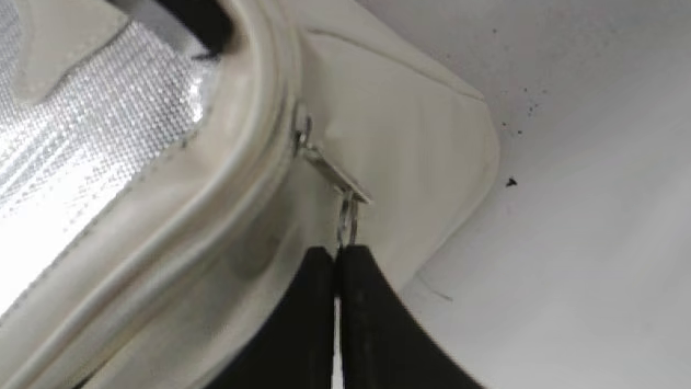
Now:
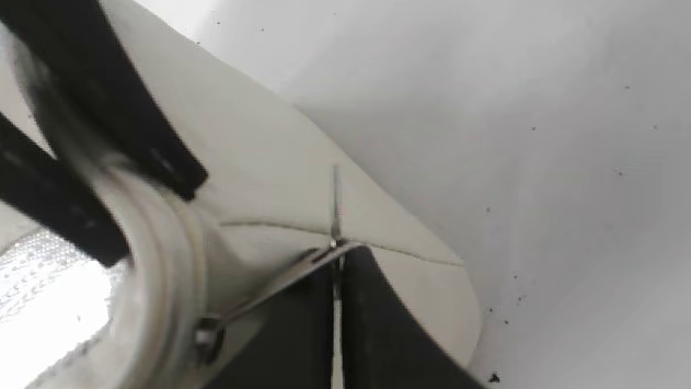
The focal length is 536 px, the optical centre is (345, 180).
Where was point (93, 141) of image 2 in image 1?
out of view
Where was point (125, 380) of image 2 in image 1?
[246, 147]
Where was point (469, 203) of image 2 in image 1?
[480, 40]
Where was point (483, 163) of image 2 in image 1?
[492, 0]
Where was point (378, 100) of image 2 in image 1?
out of view
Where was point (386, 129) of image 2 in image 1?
out of view
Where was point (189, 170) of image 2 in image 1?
out of view
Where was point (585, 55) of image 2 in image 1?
out of view
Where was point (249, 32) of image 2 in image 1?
out of view
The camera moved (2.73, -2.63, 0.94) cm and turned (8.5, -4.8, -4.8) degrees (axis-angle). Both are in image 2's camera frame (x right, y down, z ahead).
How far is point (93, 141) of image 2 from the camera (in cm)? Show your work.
In image 1: out of view, so can't triangulate
Depth ≈ 9.5 cm
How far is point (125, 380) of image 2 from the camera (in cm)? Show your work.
In image 1: (246, 147)
Lens distortion: small
Corrected for the turn = (246, 147) rotated by (-8.5, 4.8, 4.8) degrees = (292, 220)
Shift in x = 292 - 125 = 167 px
Pixels from centre = 292 - 345 = -53 px
Depth = (focal length * move right - pixels from centre * move ahead) / shift = (536 * 2.73 - (-53) * 0.94) / 167 = (1463.28 - (-49.82)) / 167 = 1513.1 / 167 = 9.1 cm
